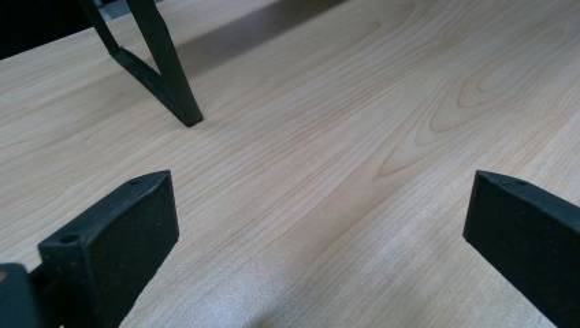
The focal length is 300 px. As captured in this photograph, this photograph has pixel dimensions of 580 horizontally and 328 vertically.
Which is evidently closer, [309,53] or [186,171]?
[186,171]

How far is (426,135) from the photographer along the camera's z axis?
0.118 m

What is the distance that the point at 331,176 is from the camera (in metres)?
0.112

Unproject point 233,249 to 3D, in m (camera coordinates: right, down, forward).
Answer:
(-0.019, 0.028, 0.098)

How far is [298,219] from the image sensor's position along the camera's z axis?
0.102m

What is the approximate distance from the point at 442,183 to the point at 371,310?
0.165ft

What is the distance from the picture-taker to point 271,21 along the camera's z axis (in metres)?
0.232

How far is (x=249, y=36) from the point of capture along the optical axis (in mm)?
217

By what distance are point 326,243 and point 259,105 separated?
8.6cm

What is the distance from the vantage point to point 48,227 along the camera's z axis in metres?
0.118

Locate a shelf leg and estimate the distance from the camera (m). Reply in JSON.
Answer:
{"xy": [164, 75], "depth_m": 0.131}

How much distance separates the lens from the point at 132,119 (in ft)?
0.535

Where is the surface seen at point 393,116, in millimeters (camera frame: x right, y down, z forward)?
(45, -21, 130)

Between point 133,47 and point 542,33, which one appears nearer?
point 542,33

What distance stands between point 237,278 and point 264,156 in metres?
0.052

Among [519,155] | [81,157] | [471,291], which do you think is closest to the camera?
[471,291]

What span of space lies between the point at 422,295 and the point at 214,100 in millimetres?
135

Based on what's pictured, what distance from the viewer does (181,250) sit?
100 mm
